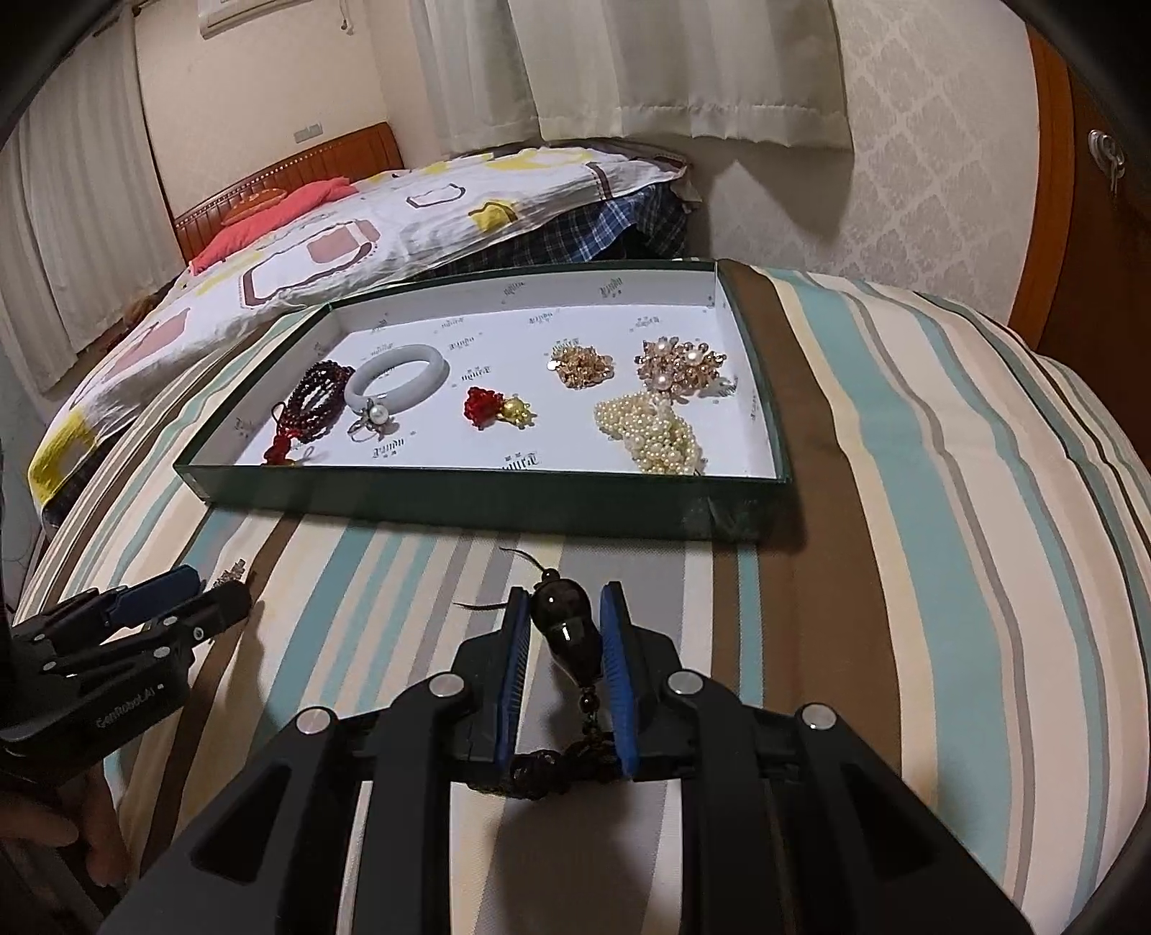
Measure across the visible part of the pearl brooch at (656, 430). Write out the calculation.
Real size ~ 2.6 cm
Opposite edges: (631, 455), (674, 413)
Size in pixels = sqrt((674 - 631)**2 + (455 - 413)**2) = 60 px
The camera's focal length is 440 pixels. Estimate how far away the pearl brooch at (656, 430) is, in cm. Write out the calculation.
Depth = focal length * real size / size in pixels = 440 * 2.6 / 60 = 19.1 cm
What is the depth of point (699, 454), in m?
0.18
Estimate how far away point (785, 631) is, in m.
0.13
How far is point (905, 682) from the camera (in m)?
0.10
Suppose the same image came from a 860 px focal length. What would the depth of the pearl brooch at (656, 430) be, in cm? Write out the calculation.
Depth = focal length * real size / size in pixels = 860 * 2.6 / 60 = 37.3 cm
